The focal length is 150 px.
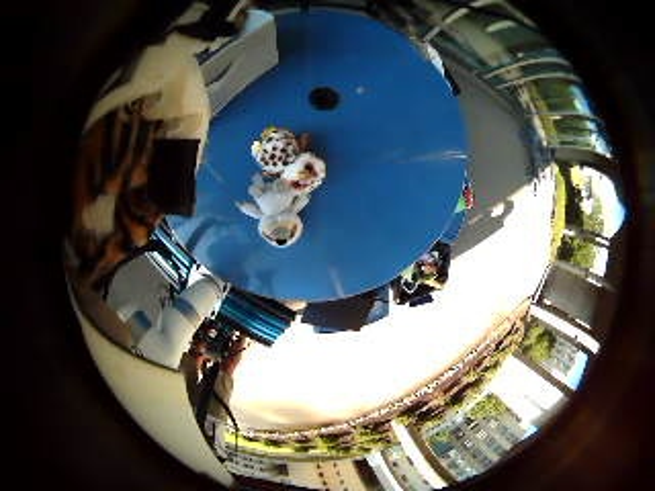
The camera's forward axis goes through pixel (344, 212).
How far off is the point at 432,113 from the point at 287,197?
1.680 ft

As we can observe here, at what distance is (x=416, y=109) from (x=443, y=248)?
1.101 meters

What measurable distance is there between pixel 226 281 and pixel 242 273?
0.204ft

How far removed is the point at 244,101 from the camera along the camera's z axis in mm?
270

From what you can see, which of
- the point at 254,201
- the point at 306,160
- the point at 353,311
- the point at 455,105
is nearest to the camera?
the point at 306,160

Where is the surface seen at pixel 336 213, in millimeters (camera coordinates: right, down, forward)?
(-15, -29, 372)

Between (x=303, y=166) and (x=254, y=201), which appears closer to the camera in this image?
(x=303, y=166)

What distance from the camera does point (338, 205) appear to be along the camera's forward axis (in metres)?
0.370

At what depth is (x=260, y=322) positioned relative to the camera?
41.6cm

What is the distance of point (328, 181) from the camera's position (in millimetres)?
355

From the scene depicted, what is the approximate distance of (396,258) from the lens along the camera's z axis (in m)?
0.433

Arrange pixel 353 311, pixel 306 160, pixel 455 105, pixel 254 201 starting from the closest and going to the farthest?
pixel 306 160 → pixel 254 201 → pixel 455 105 → pixel 353 311

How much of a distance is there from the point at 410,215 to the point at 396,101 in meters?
0.339

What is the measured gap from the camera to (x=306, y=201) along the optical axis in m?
0.327

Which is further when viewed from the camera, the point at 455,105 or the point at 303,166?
the point at 455,105

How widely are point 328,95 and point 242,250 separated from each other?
17.39 inches

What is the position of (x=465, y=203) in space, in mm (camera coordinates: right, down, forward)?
(716, -129, 737)

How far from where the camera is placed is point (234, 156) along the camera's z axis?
294 millimetres

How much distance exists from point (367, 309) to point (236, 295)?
646 millimetres

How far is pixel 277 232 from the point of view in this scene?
276mm

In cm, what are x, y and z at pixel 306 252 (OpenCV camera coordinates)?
(-9.1, 6.7, 37.1)

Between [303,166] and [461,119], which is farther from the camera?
[461,119]

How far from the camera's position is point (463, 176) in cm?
44.5
